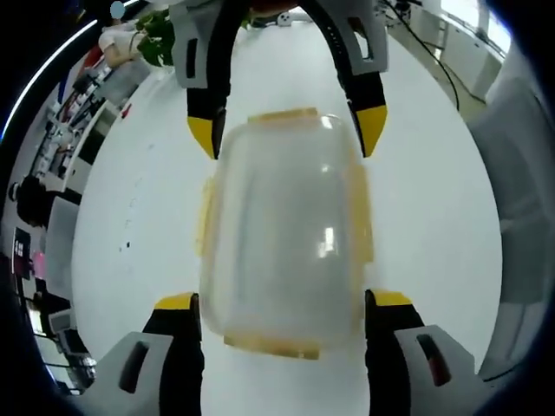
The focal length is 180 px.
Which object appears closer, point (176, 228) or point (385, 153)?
point (385, 153)

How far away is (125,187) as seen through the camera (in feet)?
0.96

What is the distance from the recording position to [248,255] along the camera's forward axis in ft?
0.59

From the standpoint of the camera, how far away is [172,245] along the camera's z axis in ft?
0.70

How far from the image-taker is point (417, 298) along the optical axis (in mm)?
130

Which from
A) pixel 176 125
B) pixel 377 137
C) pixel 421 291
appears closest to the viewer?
pixel 377 137

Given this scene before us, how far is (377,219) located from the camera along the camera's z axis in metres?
0.17

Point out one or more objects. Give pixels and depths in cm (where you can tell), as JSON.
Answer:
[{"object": "grey chair", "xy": [520, 173]}, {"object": "green plant", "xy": [156, 43]}, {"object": "clear plastic food container", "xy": [282, 234]}, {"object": "black cable", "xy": [440, 64]}, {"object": "white table", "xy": [130, 199], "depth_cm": 27.2}]

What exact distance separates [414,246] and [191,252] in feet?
0.82

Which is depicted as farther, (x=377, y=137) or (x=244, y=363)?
(x=244, y=363)

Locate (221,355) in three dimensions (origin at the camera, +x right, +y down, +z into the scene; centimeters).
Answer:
(-7.0, 17.1, 15.3)

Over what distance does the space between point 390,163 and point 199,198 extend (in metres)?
0.24

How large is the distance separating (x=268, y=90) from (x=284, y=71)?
68 millimetres

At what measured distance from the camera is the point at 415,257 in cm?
14.4

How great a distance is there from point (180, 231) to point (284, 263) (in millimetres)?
145

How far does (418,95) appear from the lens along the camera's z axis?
199 millimetres

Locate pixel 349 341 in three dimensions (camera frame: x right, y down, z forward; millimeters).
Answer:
(64, 128, 134)

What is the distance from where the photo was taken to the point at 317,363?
13.3 cm
